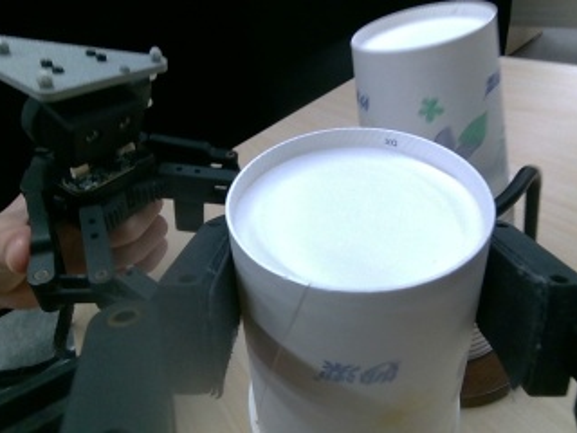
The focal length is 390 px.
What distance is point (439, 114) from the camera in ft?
0.45

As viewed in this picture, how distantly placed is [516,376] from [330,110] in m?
0.50

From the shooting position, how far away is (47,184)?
19.9cm

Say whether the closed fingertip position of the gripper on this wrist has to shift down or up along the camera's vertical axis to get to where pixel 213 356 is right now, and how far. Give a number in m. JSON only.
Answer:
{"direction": "down", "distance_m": 0.019}

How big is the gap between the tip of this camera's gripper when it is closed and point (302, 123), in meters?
0.45

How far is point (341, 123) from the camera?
50.6 centimetres

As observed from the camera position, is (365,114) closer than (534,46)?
Yes

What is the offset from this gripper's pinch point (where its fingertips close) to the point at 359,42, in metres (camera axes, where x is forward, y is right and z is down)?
(0.038, 0.010, -0.074)

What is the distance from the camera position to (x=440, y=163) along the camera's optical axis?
0.09 metres

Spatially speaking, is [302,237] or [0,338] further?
[0,338]

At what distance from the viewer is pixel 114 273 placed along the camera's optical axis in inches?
6.50

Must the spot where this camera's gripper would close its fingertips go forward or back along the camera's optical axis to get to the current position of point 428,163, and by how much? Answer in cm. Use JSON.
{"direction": "back", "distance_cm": 2.4}

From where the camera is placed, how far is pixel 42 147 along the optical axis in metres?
0.20

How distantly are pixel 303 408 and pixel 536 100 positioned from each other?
449 mm

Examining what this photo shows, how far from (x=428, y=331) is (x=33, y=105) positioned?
19.1 centimetres

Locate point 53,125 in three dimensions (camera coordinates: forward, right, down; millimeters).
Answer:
(181, -103, -40)

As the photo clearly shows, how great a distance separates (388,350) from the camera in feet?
0.23

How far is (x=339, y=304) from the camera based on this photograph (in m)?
0.06

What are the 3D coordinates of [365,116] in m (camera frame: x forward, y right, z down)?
(0.155, 0.031, -0.040)

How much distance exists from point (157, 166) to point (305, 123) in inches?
13.46

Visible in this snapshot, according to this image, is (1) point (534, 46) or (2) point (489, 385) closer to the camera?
(2) point (489, 385)

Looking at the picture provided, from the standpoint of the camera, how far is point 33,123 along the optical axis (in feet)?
0.61

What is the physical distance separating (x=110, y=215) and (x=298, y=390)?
0.512 feet

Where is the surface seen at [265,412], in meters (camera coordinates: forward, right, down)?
(0.092, -0.005, 0.046)

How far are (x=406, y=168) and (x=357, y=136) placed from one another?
14mm

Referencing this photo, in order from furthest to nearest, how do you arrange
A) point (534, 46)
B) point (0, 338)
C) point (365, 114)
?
point (534, 46) → point (0, 338) → point (365, 114)

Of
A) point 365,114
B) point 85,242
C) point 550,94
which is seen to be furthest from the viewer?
point 550,94
